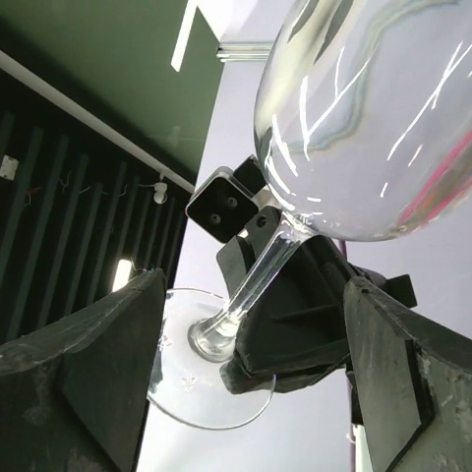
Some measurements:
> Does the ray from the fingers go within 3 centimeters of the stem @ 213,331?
Nope.
